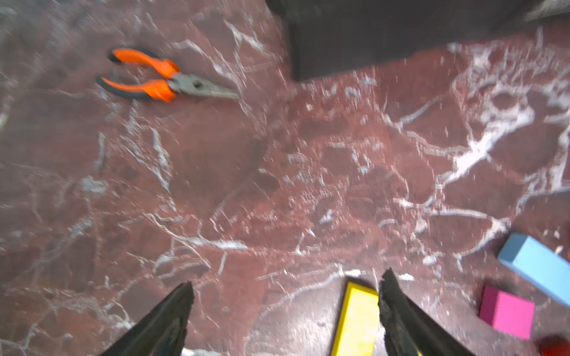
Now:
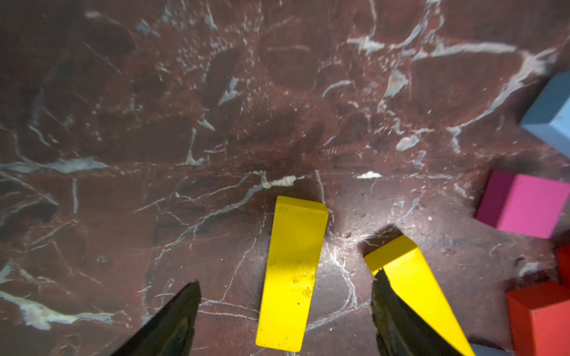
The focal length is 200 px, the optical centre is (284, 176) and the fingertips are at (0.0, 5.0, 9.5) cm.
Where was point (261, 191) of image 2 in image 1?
[337, 277]
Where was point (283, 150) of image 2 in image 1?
[354, 253]
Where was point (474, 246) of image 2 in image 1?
[481, 339]
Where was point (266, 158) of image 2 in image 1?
[343, 257]
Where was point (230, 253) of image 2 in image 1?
[312, 318]
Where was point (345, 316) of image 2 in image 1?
out of view
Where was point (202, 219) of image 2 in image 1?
[297, 290]
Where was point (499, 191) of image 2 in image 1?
[490, 301]
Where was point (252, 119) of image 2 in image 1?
[337, 232]
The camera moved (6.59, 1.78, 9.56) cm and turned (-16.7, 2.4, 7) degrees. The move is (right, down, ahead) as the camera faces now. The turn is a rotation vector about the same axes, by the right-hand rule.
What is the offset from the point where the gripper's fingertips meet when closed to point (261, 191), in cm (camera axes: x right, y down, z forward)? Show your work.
Match in image 1: (337, 277)
Lens distortion: small
Corrected for the turn = (337, 277) rotated by (16.7, -2.4, -7) degrees = (331, 205)
Disparity in x = 331 - 261 = 70 px
Pixels from centre = 331 - 284 = 47 px
Depth = (focal length * move right - pixels from centre * move ahead) / disparity = (200 * 6.59 - 47 * 9.56) / 70 = (1318 - 449.32) / 70 = 868.68 / 70 = 12.4 cm
Right of the camera = (x - centre x) * depth / focal length = (261 - 284) * 12.4 / 200 = -1.4 cm
Down from the camera = (y - centre y) * depth / focal length = (191 - 176) * 12.4 / 200 = 0.9 cm
Offset = (right, down, depth) - fingertips = (-1.4, 0.9, 12.4) - (0.0, 5.0, 9.5) = (-1.4, -4.1, 2.9) cm
Is that point where the fingertips would close? no
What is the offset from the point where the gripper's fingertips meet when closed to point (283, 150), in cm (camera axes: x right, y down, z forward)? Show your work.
Match in image 1: (354, 253)
Lens distortion: small
Corrected for the turn = (354, 253) rotated by (16.7, -2.4, -7) degrees = (346, 183)
Disparity in x = 346 - 283 = 63 px
Pixels from centre = 346 - 284 = 62 px
Depth = (focal length * move right - pixels from centre * move ahead) / disparity = (200 * 6.59 - 62 * 9.56) / 63 = (1318 - 592.72) / 63 = 725.28 / 63 = 11.5 cm
Right of the camera = (x - centre x) * depth / focal length = (283 - 284) * 11.5 / 200 = -0.1 cm
Down from the camera = (y - centre y) * depth / focal length = (150 - 176) * 11.5 / 200 = -1.5 cm
Offset = (right, down, depth) - fingertips = (-0.1, -1.5, 11.5) - (0.0, 5.0, 9.5) = (-0.1, -6.5, 2.0) cm
Is that point where the fingertips would close? no
